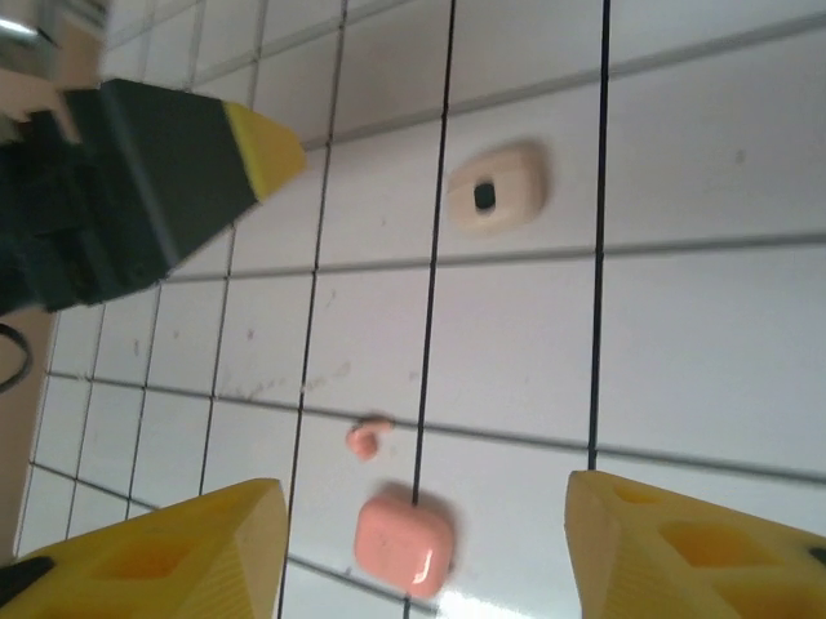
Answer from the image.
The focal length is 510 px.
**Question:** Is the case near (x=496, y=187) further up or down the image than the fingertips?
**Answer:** up

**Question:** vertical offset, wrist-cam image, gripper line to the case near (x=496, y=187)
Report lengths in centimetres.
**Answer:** up: 1.1 cm

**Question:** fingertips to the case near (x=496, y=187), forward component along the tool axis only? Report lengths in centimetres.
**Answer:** 21.0 cm

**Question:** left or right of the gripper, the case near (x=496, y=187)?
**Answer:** right

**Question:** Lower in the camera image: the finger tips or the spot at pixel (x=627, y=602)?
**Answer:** the spot at pixel (x=627, y=602)

